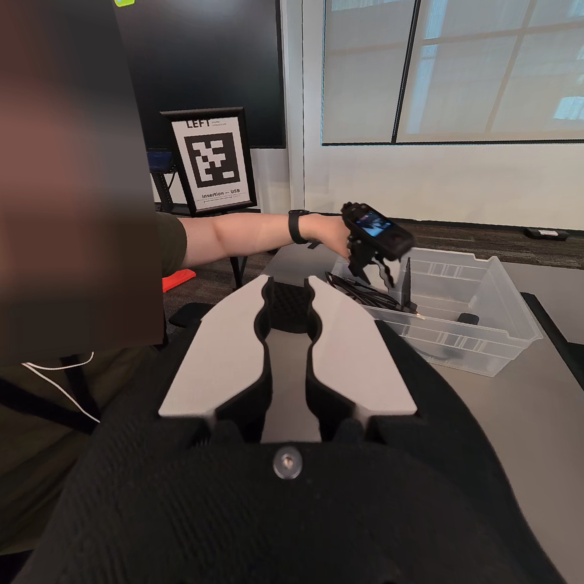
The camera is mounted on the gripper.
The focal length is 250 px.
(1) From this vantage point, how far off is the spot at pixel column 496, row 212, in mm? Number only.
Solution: 2399
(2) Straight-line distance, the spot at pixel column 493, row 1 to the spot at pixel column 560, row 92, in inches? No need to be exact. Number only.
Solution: 34
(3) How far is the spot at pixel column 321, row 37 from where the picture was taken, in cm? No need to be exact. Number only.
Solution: 209
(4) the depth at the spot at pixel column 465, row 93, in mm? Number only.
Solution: 2063
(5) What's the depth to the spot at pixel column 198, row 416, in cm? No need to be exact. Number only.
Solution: 6
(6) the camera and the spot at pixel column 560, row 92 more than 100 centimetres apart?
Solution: Yes.
